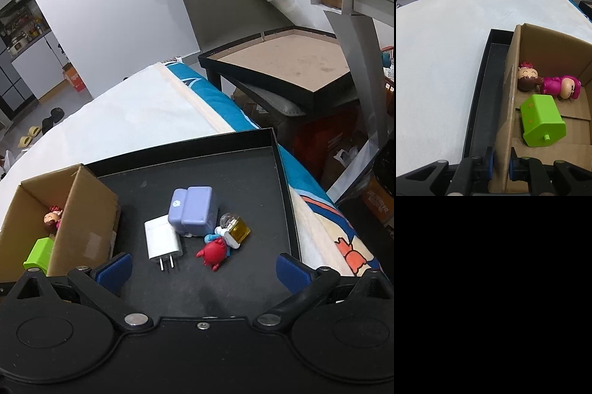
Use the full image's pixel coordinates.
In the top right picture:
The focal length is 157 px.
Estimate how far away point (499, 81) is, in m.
0.23
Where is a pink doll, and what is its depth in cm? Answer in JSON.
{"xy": [559, 86], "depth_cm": 19.9}
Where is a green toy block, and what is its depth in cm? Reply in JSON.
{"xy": [541, 123], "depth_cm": 15.0}
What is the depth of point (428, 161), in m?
0.18
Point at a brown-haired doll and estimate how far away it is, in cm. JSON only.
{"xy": [525, 76], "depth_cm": 19.6}
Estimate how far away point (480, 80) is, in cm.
20.5
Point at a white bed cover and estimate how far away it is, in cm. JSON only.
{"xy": [407, 67], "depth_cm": 22.5}
